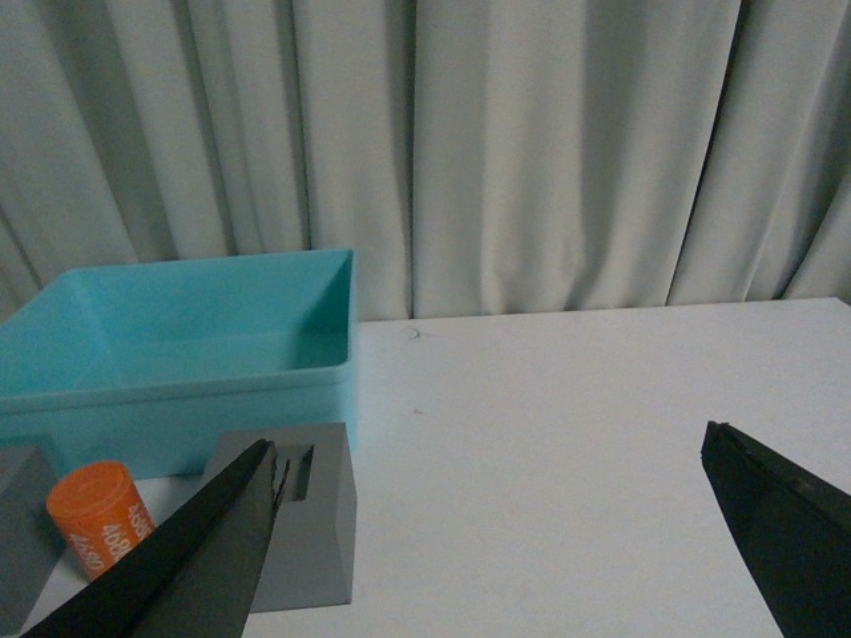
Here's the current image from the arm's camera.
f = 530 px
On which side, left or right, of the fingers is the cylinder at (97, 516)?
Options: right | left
left
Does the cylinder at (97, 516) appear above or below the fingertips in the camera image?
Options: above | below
below
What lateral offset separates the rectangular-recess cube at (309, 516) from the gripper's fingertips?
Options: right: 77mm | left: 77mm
left: 77mm
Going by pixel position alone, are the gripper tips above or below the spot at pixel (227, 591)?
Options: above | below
above
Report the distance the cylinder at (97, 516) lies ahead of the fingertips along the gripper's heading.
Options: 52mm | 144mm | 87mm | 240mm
144mm
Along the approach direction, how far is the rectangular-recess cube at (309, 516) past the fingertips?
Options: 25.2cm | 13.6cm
13.6cm
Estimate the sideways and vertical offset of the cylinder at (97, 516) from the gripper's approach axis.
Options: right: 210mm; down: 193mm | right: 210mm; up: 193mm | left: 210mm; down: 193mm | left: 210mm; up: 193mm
left: 210mm; down: 193mm
